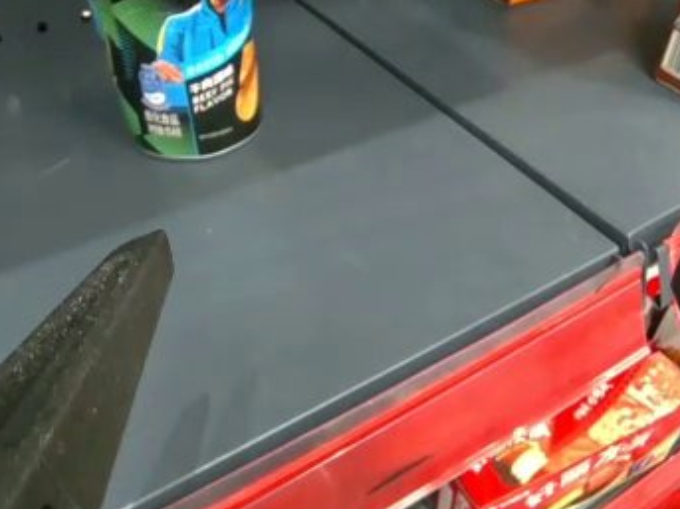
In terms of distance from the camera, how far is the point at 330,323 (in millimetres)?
239

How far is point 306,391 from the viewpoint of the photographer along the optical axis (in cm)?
21.7

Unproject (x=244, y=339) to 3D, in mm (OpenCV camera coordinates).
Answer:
(-34, 30, 234)

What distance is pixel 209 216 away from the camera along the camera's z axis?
0.283m

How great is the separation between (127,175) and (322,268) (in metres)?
0.108

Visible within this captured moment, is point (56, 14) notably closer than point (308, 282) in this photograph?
No

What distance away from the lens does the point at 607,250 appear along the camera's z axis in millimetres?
266

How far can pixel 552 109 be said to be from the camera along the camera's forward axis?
0.340 m

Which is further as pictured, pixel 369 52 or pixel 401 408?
pixel 369 52

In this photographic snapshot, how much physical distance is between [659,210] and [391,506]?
16.9 centimetres

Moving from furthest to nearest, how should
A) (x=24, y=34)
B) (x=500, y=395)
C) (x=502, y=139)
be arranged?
(x=24, y=34), (x=502, y=139), (x=500, y=395)

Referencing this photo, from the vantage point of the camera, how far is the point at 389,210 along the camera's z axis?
285 mm

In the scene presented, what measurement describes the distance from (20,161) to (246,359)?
0.163 m

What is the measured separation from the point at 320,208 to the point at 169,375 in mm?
99

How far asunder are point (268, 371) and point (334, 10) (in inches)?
10.83

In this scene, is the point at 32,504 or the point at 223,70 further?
the point at 223,70

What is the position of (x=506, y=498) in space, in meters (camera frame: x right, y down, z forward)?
(0.129, 0.191, 0.508)

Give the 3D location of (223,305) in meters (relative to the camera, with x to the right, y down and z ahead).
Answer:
(-0.043, 0.019, 0.246)

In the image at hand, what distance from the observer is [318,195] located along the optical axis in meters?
0.292

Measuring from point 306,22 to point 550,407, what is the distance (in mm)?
274

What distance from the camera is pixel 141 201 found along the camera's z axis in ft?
0.957

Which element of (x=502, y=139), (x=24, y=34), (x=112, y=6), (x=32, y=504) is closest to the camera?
(x=32, y=504)

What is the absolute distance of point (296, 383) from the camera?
0.219m
